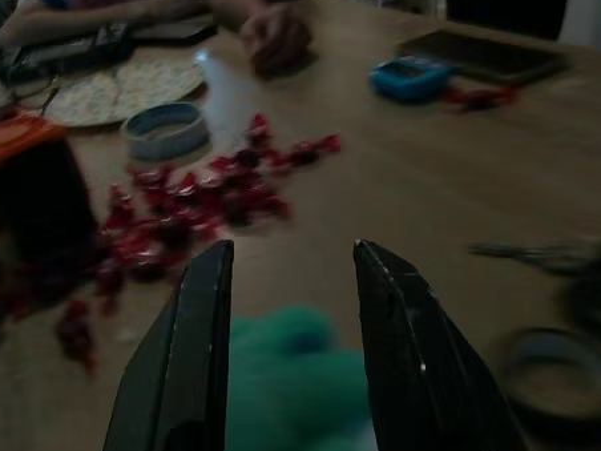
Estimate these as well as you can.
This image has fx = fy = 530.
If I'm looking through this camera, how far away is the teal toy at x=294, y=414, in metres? 0.191 metres from the camera.
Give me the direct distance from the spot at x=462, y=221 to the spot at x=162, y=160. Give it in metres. It's about 0.260 metres.
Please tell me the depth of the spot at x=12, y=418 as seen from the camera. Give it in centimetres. About 24.9 centimetres.
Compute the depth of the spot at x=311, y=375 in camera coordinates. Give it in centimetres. Its depth is about 20.6 centimetres.
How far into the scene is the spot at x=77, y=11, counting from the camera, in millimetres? Somewhere near 858 millimetres.
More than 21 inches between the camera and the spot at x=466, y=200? no
